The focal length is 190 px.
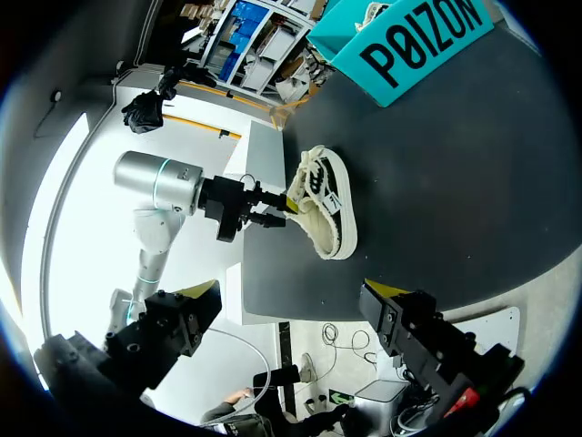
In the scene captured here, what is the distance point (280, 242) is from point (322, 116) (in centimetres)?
40.2

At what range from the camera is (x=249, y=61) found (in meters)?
1.66

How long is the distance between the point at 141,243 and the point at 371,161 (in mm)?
486

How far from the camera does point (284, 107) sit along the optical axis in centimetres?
208.9

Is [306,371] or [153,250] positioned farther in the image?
[306,371]

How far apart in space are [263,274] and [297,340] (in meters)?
1.31

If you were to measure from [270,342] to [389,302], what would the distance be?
193.2 centimetres

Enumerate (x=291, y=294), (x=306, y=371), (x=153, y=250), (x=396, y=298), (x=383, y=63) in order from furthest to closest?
(x=306, y=371) → (x=291, y=294) → (x=153, y=250) → (x=383, y=63) → (x=396, y=298)

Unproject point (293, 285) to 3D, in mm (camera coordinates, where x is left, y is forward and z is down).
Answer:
(-3, 478, 179)

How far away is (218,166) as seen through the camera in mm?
1829

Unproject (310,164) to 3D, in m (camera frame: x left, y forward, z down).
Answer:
(-0.036, 0.367, -0.103)

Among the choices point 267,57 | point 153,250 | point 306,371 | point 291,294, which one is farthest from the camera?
point 267,57

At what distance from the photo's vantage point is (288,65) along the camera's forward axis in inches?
79.10

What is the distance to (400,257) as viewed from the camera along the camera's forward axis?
255mm

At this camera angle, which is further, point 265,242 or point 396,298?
point 265,242

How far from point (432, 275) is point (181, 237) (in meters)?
1.69

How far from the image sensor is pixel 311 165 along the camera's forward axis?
0.37 m

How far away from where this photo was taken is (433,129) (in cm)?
22.4

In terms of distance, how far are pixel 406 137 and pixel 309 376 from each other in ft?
6.04

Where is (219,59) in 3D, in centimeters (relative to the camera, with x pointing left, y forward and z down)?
(100.0, 183.9, -216.7)

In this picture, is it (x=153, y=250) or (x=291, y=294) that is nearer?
(x=153, y=250)

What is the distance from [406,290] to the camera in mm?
232

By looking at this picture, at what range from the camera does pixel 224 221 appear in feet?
1.03
